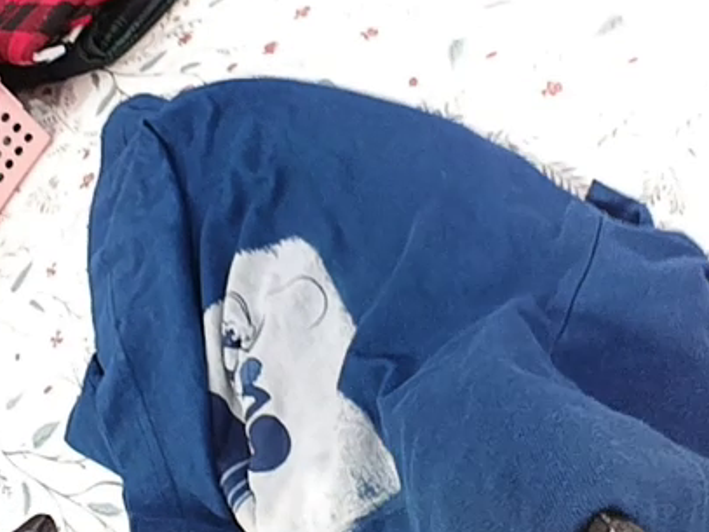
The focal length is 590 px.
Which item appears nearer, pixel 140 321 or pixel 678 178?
pixel 678 178

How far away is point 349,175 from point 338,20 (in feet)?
0.494

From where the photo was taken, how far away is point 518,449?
121 mm

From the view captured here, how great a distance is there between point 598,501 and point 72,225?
0.410 m

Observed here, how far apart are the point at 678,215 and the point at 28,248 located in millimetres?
442

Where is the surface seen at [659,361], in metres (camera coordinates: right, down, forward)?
(0.102, 0.032, 0.179)

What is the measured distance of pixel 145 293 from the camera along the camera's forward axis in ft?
1.040

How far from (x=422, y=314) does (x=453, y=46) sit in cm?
19.3

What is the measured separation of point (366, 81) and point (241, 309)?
0.165 metres

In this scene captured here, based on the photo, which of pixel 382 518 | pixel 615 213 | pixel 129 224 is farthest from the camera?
pixel 129 224

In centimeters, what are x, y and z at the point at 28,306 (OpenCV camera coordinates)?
(-23.8, 3.1, 38.9)

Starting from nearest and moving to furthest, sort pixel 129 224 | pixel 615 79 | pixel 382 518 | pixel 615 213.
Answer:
pixel 382 518, pixel 615 213, pixel 615 79, pixel 129 224

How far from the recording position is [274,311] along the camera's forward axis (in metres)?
0.283

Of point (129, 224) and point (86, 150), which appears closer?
point (129, 224)

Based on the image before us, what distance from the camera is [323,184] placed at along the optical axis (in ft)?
1.071

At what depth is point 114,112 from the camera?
0.418 metres

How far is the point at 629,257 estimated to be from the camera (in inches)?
7.77

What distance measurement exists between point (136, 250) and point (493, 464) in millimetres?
273

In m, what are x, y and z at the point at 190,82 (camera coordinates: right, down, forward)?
(-0.127, -0.143, 0.436)

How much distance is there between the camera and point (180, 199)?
357 millimetres

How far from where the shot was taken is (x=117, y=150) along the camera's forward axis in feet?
1.317

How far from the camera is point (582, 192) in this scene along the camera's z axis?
27.0 centimetres
